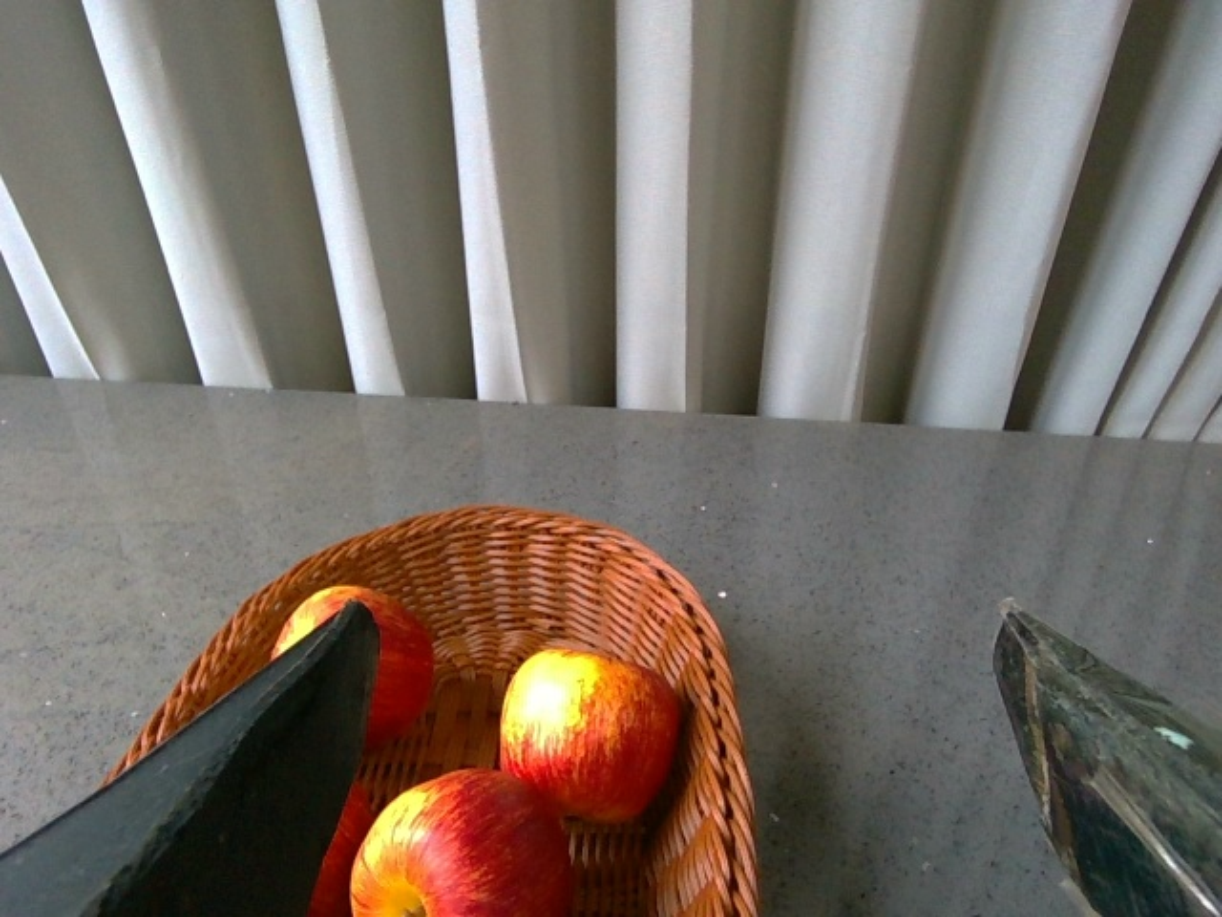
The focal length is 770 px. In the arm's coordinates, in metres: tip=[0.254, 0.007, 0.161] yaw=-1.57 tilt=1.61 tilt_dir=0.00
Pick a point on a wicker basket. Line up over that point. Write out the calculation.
Wicker basket: pixel (503, 581)
Spot straight below the gripper: below the image
Gap right in the image ≈ -0.064 m
Gap up in the image ≈ 0.272 m
Image right, in the arm's axes = (cos(yaw), sin(yaw)) = (cos(-1.57), sin(-1.57)) = (0.001, -1.000)
Image up, in the arm's axes = (-sin(yaw), cos(yaw)) = (1.000, 0.001)
Move = gap right × image right + gap up × image up = -0.064 × (0.001, -1.000) + 0.272 × (1.000, 0.001) = (0.272, 0.064) m
Goal = tip + move = (0.254, 0.007) + (0.272, 0.064) = (0.526, 0.071) m
Distance to move = √(0.272² + 0.064²) = 0.279 m
Lined up before the move (within 0.02 m)? 0.279 ≥ 0.02, so no
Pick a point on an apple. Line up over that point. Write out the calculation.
Apple: pixel (468, 845)
Spot straight below the gripper: below the image
Gap right in the image ≈ -0.050 m
Gap up in the image ≈ 0.076 m
Image right, in the arm's axes = (cos(yaw), sin(yaw)) = (cos(-1.57), sin(-1.57)) = (0.001, -1.000)
Image up, in the arm's axes = (-sin(yaw), cos(yaw)) = (1.000, 0.001)
Move = gap right × image right + gap up × image up = -0.050 × (0.001, -1.000) + 0.076 × (1.000, 0.001) = (0.076, 0.050) m
Goal = tip + move = (0.254, 0.007) + (0.076, 0.050) = (0.330, 0.057) m
Distance to move = √(0.076² + 0.050²) = 0.091 m
Lined up before the move (within 0.02 m)? 0.091 ≥ 0.02, so no
